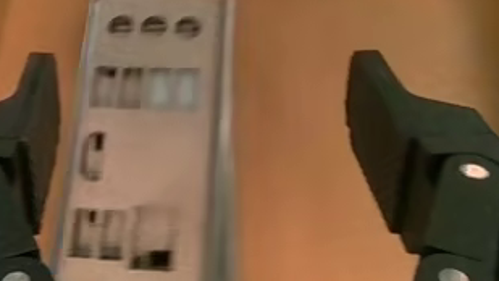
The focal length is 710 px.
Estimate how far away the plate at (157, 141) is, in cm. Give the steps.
True size ≈ 5.0 cm
Opposite edges: (64, 186), (232, 188)
Size in the image = √((232 - 64)² + (188 - 186)²) = 168 px
Distance from the camera = focal length · true size / size in the image = 710 · 5.0 / 168 = 21.1 cm
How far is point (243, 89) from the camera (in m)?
0.230
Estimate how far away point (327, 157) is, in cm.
21.6
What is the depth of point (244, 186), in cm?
21.4
